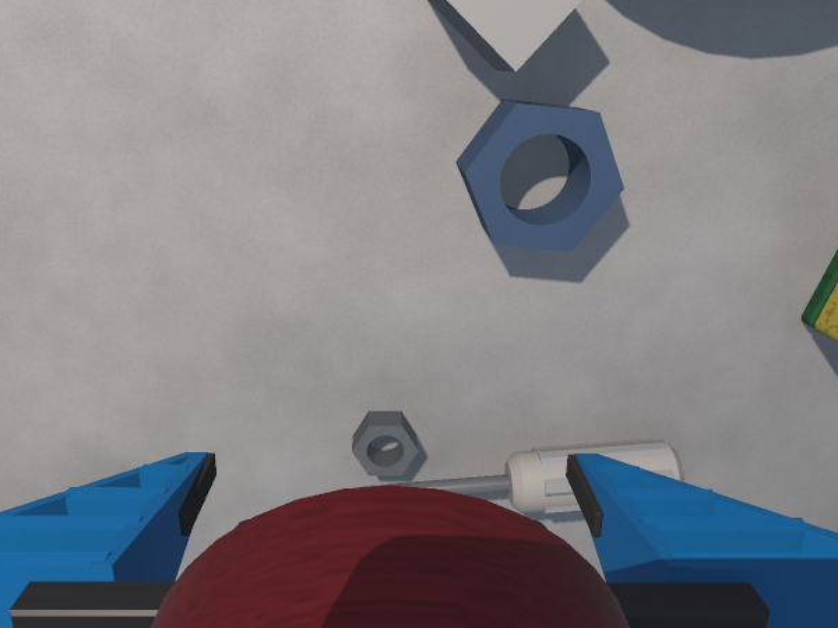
Tell me the up/down offset of the nut at <577, 191> relative to the end effector's line of sight in the wrist image. Measure in cm.
=> 4.6 up
Tell me the up/down offset of the block at <510, 3> relative to the end effector's line of sight in the wrist image. Measure in cm.
=> 9.3 up
Tell me the up/down offset of the screwdriver at <546, 479> relative to the end effector's line of sight in the wrist image. Measure in cm.
=> 4.8 down
You're looking through the wrist camera. How would you move to aim straight at the surface at <295, 323> (cm)?
=> 3.1 left, 0.1 up
How far past the fingertips, in the pointing direction, is the block at <510, 3> (cm)? Digits only.
=> 5.1
How should I move, left or right, to get my gripper in line with the block at <510, 3>?
=> right
Compared with the jaws, is the screwdriver at <546, 479> on the left or the right?
=> right
Is the nut at <384, 457> less than 20 cm from the gripper's fingertips? Answer yes or no.
=> Yes.
